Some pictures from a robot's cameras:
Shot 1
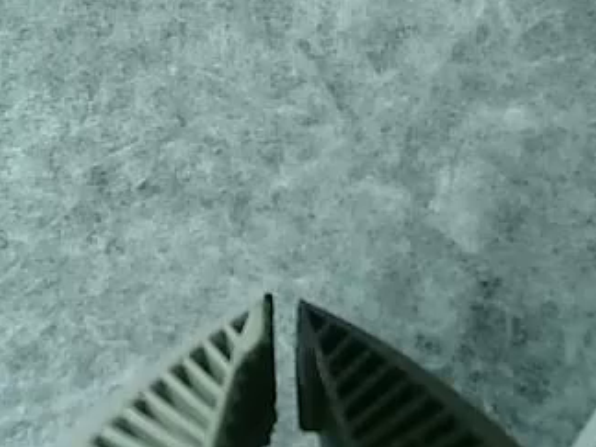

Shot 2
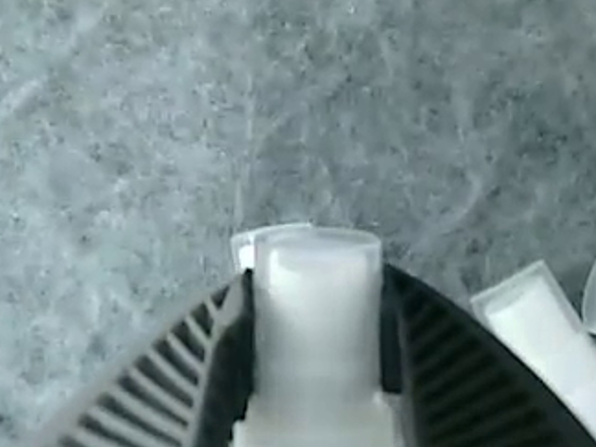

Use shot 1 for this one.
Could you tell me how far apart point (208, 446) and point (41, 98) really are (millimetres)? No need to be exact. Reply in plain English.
115 mm or so.
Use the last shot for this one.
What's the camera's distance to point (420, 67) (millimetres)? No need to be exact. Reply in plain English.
184 mm, roughly.
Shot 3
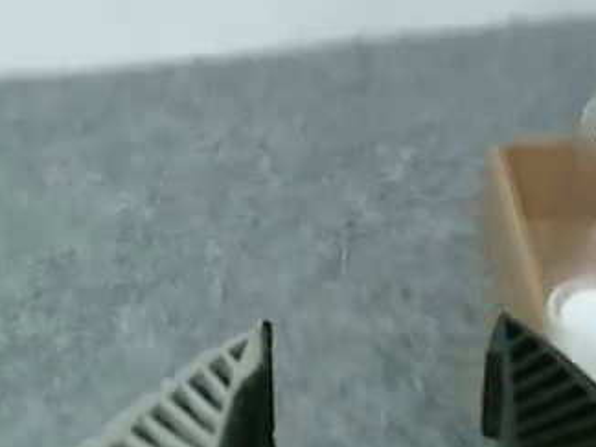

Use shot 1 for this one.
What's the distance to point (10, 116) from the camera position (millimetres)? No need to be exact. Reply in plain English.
Its depth is about 188 mm.
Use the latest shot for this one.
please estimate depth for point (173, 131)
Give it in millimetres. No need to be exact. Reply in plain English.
It's 474 mm away.
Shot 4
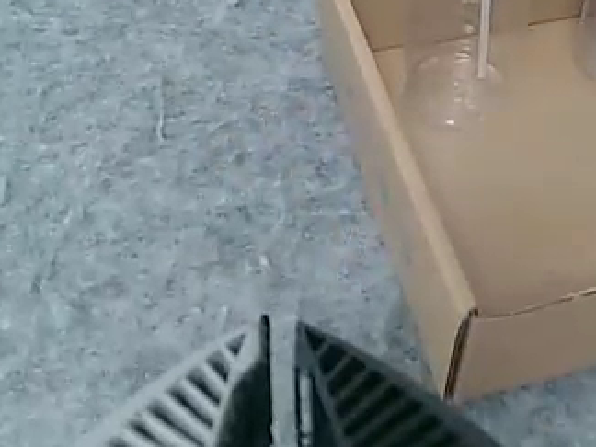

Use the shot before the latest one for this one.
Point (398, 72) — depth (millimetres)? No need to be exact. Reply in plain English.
Around 503 mm.
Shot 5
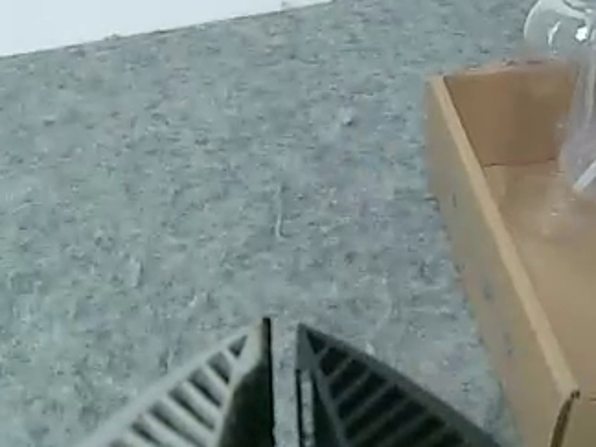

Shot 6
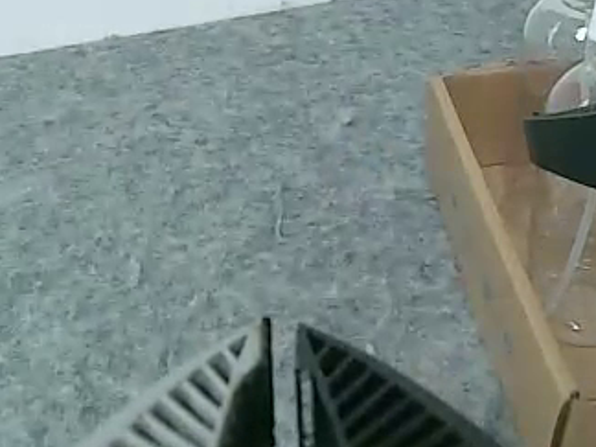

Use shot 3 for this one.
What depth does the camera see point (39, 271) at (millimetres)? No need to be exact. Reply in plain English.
Around 406 mm.
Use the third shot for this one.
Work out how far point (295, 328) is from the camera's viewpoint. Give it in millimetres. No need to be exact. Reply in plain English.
Looks like 374 mm.
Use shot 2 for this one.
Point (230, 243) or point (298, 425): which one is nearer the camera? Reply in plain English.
Looks like point (298, 425).
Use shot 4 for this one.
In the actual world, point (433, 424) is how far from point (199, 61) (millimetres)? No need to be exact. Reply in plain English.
approx 268 mm
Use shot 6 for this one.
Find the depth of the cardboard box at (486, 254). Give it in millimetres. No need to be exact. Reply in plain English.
That's 269 mm.
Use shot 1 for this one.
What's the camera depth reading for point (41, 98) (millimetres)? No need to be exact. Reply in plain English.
About 188 mm from the camera.
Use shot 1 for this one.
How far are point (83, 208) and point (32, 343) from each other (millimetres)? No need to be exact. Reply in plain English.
I'd say 29 mm.
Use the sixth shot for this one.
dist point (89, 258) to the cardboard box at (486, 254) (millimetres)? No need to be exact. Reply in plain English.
Close to 162 mm.
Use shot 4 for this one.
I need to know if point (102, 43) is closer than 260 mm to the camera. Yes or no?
no
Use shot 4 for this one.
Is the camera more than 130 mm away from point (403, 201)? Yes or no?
yes
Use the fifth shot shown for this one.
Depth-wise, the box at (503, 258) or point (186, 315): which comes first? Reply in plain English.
It looks like the box at (503, 258) is nearer.
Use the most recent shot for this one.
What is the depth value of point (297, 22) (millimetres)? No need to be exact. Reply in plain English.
It's about 462 mm away.
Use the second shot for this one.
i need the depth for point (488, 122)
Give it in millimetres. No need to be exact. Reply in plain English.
181 mm from the camera.
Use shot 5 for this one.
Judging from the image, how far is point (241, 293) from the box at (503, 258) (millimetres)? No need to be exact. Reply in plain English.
They're about 110 mm apart.
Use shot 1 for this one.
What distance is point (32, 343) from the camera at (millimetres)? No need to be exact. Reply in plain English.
It's roughly 171 mm from the lens.
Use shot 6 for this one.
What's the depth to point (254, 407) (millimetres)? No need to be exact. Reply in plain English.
Maybe 118 mm.
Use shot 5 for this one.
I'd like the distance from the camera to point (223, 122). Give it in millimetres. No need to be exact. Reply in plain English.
Depth: 400 mm.
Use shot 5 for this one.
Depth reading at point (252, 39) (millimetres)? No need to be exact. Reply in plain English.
Its depth is about 453 mm.
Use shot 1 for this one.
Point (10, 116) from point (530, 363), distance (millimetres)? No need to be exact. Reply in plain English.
Approximately 122 mm.
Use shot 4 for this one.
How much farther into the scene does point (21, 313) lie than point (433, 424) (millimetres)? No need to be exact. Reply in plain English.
Estimated 177 mm.
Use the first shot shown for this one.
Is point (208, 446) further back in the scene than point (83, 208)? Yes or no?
no
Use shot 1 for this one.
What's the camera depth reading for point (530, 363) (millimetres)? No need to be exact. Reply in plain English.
Its depth is about 151 mm.
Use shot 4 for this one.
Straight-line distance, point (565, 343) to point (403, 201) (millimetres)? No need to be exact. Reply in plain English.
It comes to 61 mm.
